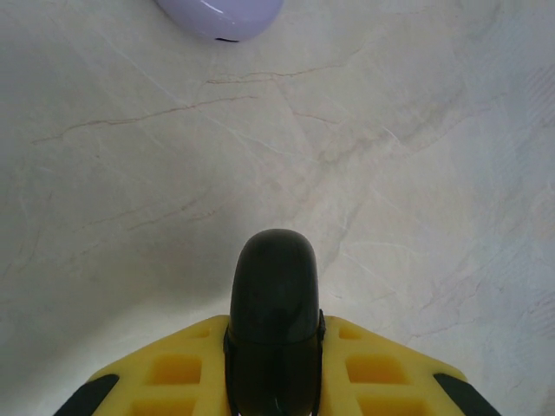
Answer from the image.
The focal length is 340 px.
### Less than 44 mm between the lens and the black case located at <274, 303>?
no

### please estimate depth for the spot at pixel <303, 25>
around 143 mm

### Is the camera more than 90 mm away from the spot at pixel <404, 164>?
yes

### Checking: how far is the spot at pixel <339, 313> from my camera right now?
around 163 mm

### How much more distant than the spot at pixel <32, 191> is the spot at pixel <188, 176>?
around 26 mm

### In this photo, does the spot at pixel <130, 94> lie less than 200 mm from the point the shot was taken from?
yes

